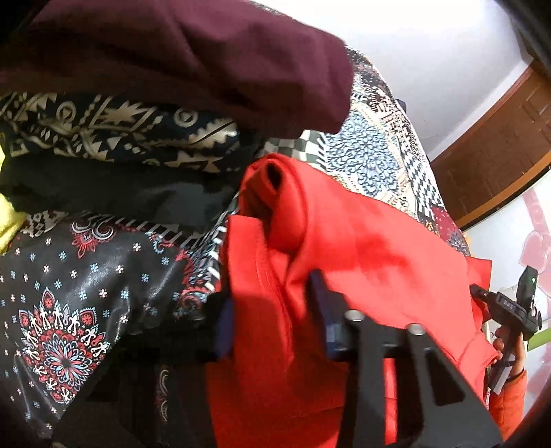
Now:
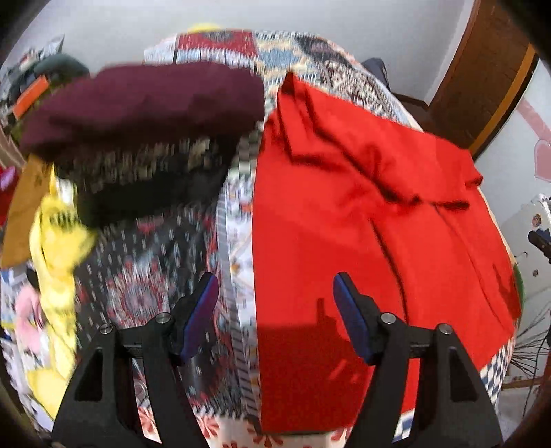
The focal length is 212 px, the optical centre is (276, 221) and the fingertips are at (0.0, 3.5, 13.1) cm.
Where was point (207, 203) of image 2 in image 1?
[187, 232]
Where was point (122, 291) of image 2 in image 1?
[40, 340]
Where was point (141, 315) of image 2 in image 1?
[68, 383]
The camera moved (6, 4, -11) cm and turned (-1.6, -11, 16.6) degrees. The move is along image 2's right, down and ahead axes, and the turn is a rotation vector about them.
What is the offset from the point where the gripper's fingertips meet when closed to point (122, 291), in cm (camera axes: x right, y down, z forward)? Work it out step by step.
In image 1: (40, 340)
Lens distortion: too large to triangulate
Estimated depth: about 19.2 cm
Right of the camera: about -18.3 cm
Down from the camera: about 8.4 cm
From the fingertips = (right, down, depth) - fingertips = (-18.3, 8.4, 19.2) - (0.0, 3.5, 13.1) = (-18.3, 4.9, 6.1) cm
Would closing now pinch that exact spot? no
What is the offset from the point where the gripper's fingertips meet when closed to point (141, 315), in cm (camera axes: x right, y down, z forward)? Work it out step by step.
In image 1: (68, 383)
Lens distortion: too large to triangulate
Estimated depth: about 19.2 cm
Right of the camera: about -15.7 cm
Down from the camera: about 10.9 cm
From the fingertips = (right, down, depth) - fingertips = (-15.7, 10.9, 19.2) - (0.0, 3.5, 13.1) = (-15.7, 7.4, 6.1) cm
Would closing now pinch that exact spot? no
